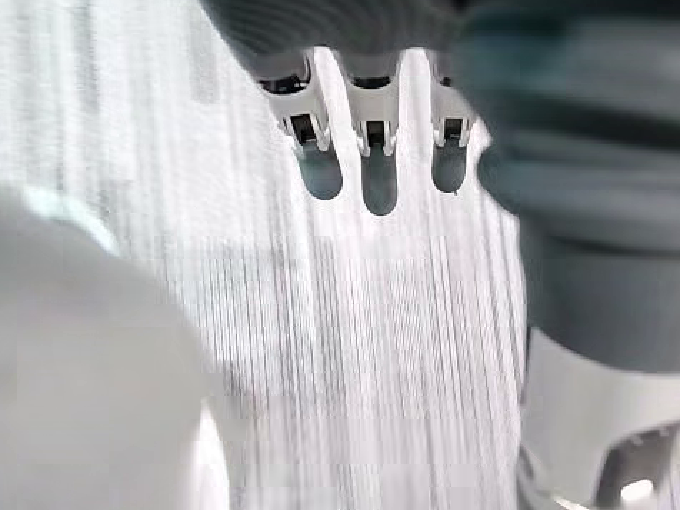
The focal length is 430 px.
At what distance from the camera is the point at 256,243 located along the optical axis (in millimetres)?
552

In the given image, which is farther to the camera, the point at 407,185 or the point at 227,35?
the point at 407,185

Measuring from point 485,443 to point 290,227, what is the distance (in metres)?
0.425

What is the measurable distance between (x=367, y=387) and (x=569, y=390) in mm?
524

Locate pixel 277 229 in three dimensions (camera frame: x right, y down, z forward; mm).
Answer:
(-76, -33, 563)

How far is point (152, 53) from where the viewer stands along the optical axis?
54.4cm

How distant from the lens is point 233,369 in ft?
1.726

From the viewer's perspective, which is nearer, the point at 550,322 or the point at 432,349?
the point at 550,322

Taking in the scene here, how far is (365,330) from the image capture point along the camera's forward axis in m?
0.582

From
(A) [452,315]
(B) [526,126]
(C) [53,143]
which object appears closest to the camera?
(B) [526,126]

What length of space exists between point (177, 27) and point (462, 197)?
1.423 feet

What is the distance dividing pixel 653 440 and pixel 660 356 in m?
0.032

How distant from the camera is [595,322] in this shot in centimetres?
6.4

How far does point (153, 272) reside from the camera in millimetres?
514

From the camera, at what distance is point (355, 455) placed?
556 millimetres

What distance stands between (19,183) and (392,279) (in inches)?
16.76

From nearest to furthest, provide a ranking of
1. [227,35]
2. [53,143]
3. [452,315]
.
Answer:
[227,35]
[53,143]
[452,315]

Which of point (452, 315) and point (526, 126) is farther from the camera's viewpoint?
point (452, 315)

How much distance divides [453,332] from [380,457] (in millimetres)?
202

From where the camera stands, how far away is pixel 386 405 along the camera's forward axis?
57.7 cm

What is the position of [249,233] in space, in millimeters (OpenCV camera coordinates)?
(-108, -26, 551)

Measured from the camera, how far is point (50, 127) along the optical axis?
0.502 meters

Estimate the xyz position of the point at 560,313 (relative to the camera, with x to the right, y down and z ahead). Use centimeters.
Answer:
(3.8, 1.0, 7.0)
